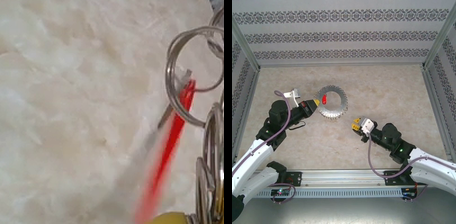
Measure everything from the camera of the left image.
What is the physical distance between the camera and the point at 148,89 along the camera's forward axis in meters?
0.59

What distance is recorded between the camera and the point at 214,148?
0.09 m

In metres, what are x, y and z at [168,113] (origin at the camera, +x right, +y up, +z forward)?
(0.077, -0.001, 0.601)

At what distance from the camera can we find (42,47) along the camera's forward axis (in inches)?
18.93

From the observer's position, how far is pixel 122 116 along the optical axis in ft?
1.74

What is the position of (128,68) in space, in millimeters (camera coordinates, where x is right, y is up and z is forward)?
(23, 57, 576)

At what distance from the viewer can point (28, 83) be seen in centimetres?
44.9

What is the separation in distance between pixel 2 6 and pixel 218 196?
1.367 ft

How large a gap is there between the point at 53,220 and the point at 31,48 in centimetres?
17.2

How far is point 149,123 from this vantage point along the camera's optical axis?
0.56 metres

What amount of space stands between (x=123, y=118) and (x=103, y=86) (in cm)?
4.5

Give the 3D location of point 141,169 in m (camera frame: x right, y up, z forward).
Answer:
(0.035, -0.065, 0.519)

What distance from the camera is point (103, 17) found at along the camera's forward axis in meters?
0.58

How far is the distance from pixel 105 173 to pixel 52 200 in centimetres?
7.5

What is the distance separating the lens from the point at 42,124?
1.451 feet

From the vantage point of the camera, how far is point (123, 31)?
23.56 inches
